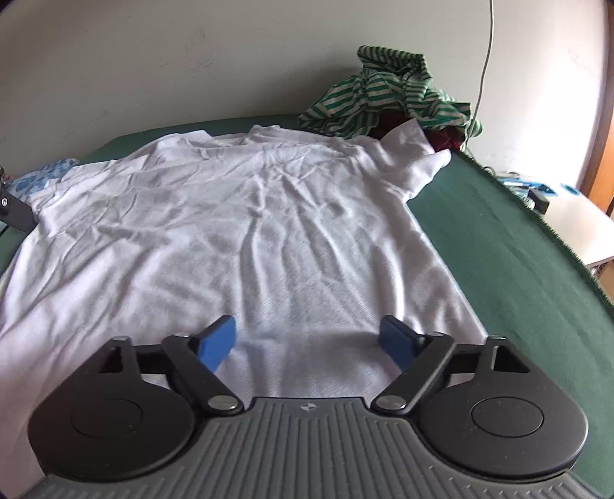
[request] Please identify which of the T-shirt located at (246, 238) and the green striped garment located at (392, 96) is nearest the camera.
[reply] The T-shirt.
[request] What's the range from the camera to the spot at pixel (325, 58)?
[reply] Roughly 21.8 inches.
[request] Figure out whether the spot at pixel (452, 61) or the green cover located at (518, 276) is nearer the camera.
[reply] The green cover located at (518, 276).
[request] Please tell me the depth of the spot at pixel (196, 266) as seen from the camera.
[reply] Roughly 7.7 inches.
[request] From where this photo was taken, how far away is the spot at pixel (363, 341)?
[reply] Roughly 5.8 inches.
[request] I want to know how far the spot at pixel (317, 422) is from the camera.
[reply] Roughly 2.1 inches.
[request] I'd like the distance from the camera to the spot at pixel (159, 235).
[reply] Roughly 8.8 inches.
